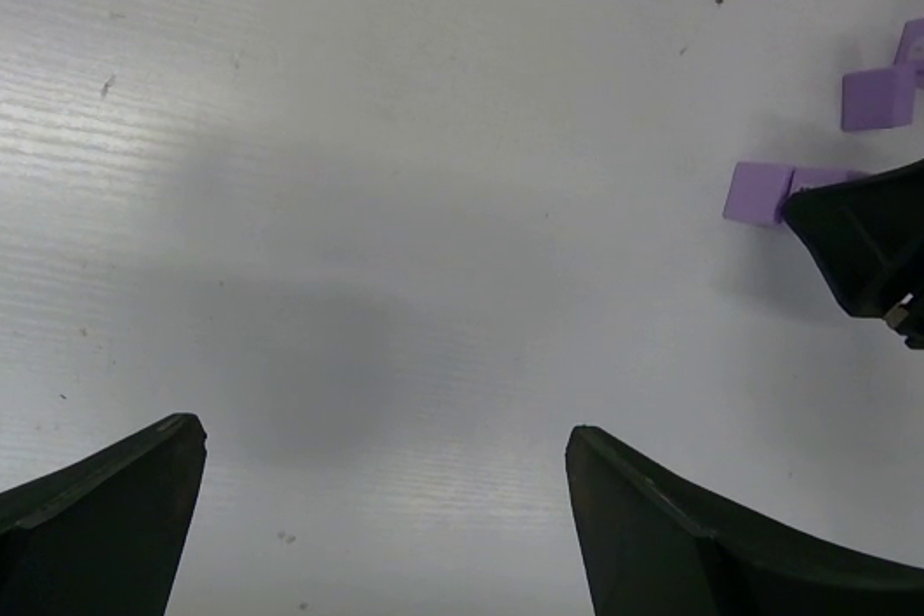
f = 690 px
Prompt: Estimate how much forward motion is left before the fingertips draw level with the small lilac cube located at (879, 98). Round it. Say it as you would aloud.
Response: twenty-four centimetres

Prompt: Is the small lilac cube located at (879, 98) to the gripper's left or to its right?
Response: right

